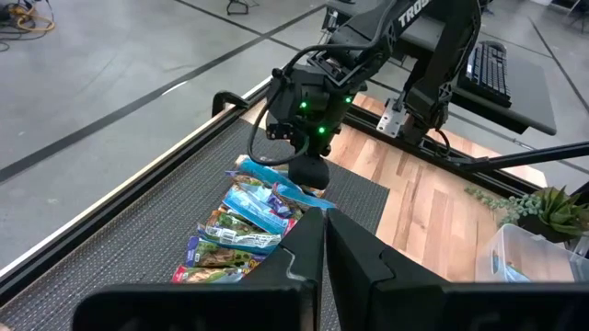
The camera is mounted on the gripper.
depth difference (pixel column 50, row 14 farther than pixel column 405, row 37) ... 5 feet
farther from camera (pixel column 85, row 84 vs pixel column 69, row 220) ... pixel column 85, row 84
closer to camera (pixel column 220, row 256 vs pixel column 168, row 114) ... pixel column 220, row 256
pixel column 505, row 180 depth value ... 2 feet
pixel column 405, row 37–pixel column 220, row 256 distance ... 3 feet
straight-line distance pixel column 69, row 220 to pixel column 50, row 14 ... 7 feet
